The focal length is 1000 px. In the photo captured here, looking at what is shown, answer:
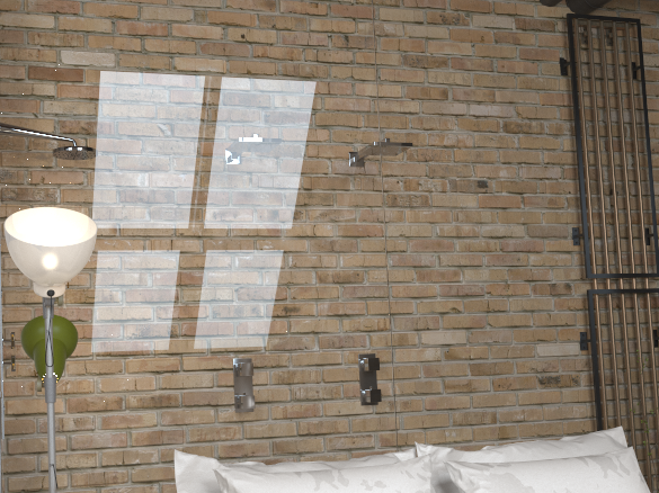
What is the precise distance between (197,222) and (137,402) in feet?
2.20

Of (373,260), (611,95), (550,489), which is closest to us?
(550,489)

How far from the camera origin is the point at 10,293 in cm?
329

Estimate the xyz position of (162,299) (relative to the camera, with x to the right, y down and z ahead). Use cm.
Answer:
(-58, 19, 346)

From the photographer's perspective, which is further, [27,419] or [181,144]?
[181,144]

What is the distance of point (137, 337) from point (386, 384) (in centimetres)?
94

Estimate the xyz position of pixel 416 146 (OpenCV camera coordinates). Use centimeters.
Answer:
(33, -38, 389)

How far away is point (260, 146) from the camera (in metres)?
3.67

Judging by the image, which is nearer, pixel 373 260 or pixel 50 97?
pixel 50 97

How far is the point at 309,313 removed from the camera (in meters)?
3.64

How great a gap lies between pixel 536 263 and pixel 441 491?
3.53ft

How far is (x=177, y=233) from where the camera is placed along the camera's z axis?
3.51 m

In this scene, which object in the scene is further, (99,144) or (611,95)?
(611,95)

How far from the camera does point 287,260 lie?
12.0 feet

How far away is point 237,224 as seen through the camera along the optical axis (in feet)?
11.8

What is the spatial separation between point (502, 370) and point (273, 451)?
0.98 m

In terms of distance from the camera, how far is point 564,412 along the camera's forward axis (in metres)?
3.95

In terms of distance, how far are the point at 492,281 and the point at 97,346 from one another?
5.07 ft

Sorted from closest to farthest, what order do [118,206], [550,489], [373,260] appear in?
[550,489]
[118,206]
[373,260]

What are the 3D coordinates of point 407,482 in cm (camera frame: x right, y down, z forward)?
(24, 74, 311)

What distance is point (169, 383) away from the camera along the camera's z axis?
3.43 meters

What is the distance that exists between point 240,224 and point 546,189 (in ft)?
4.23

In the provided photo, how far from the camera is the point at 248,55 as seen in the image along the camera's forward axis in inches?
146
